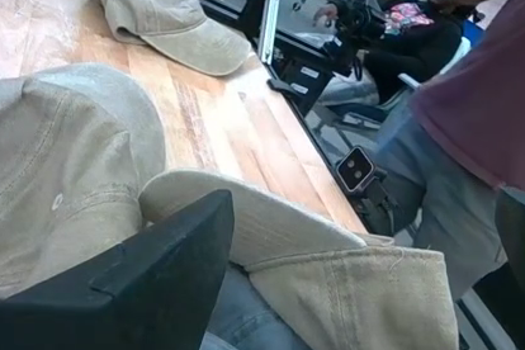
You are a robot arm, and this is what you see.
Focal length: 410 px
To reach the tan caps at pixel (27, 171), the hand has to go left.
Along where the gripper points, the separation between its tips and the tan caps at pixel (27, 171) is 10 centimeters.
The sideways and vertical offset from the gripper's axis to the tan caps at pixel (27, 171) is 17 centimeters left and 4 centimeters down.
